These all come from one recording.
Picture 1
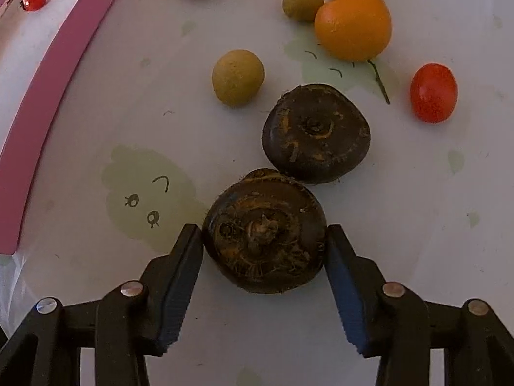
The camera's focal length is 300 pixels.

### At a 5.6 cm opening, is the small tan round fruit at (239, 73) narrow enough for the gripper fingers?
Yes.

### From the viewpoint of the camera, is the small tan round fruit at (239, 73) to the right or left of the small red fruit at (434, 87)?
Left.

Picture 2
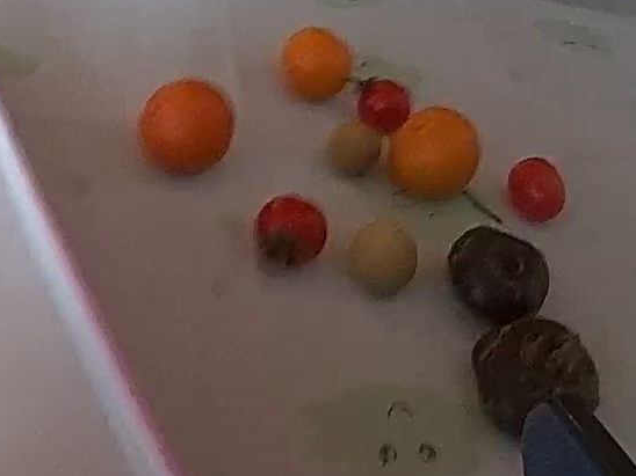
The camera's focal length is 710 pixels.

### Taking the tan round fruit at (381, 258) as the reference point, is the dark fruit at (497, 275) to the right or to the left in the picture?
Right.

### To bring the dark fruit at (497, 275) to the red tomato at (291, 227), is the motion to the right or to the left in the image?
Left.

